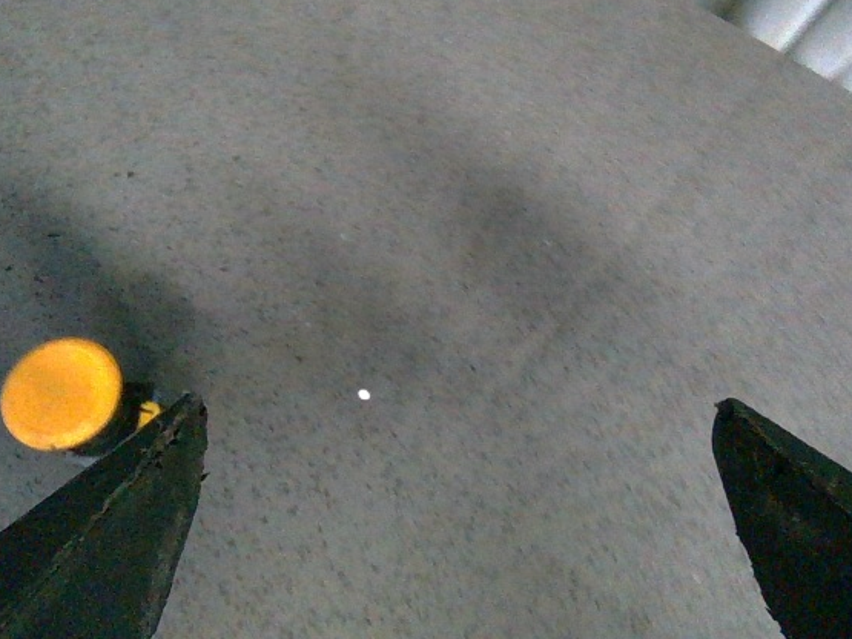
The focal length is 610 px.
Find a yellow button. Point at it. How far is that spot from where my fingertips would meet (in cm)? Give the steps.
Where the fingertips would meet: at (458, 415), depth ≈ 10.0 cm
Yellow button: at (63, 392), depth ≈ 20.5 cm
Forward = object depth - fingertip depth = 20.5 - 10.0 = 10.5 cm
Right of the fingertips ≈ -12.5 cm
Down from the fingertips ≈ 1.6 cm
Total distance = √(forward² + right² + down²) = √(10.5² + (-12.5)² + 1.6²) = 16.4 cm
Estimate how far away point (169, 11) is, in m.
0.38
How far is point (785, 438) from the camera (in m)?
0.09
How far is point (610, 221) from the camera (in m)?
0.34
